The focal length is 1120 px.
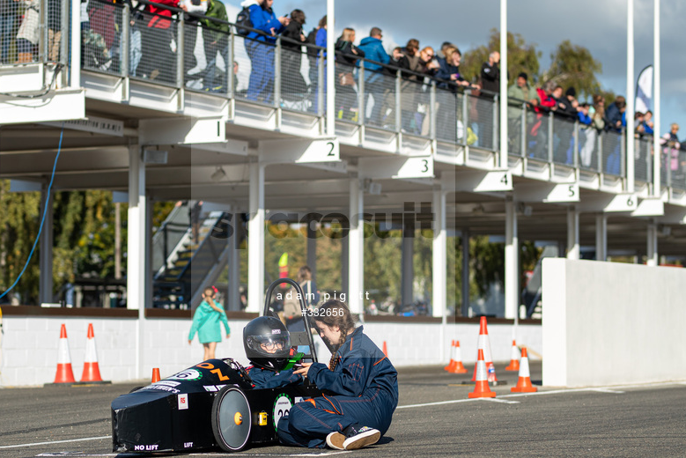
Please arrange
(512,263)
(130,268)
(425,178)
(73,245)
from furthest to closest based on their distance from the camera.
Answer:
(73,245), (512,263), (425,178), (130,268)

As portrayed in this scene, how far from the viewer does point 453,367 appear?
77.9ft

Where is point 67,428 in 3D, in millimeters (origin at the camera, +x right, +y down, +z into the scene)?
(-2901, 2099, 11785)

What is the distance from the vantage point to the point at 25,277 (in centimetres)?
3823

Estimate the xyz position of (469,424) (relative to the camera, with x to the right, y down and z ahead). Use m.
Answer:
(1.32, 2.04, 11.75)

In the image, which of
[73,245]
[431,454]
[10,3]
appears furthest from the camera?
[73,245]

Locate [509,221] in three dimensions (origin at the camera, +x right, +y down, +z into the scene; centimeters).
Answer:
(481, -22, 3256)

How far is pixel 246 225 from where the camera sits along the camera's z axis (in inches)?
1286

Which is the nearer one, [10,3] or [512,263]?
[10,3]

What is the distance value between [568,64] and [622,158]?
17.4 m

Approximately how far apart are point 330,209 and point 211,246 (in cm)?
403

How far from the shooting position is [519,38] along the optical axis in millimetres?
47488

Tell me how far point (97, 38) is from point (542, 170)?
14.7 metres

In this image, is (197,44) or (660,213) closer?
(197,44)

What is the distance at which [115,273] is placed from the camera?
43.6m

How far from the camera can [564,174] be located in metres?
30.2

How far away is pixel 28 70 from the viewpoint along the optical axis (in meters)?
17.7

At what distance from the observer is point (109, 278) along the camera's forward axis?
121 feet

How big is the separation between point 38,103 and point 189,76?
2.99 meters

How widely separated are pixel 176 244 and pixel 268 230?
3280 millimetres

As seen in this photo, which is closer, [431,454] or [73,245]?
[431,454]

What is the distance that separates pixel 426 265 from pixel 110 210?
14.7 m

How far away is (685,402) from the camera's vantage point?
15.2 metres
